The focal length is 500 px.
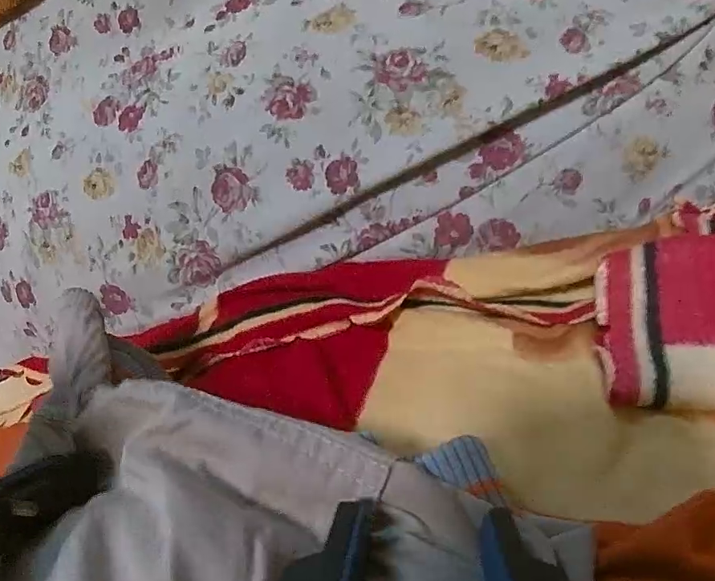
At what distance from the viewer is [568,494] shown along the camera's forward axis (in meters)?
0.133

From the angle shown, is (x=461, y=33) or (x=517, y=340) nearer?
(x=517, y=340)

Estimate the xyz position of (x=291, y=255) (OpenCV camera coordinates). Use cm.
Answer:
(-3.8, -2.1, 28.1)

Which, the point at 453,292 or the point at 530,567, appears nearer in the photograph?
the point at 530,567

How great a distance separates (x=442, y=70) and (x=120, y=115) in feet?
0.697

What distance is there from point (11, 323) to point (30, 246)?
68 mm

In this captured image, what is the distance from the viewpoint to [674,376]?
0.486 feet

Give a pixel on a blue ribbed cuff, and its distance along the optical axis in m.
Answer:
(465, 458), 0.136 m

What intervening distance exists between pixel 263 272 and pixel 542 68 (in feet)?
0.640

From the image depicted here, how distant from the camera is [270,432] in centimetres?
13.9

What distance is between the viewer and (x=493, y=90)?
0.807 feet

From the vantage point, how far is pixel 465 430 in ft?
0.565

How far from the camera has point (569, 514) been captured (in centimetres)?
12.6

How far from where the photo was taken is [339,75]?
26.7 centimetres

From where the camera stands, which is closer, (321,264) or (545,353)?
(545,353)

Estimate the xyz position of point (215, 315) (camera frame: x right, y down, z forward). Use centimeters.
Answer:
(-8.5, 1.3, 28.7)

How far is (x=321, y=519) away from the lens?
120 mm

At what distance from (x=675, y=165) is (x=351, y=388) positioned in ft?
0.718

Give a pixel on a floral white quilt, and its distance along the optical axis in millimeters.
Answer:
(360,49), 265 millimeters
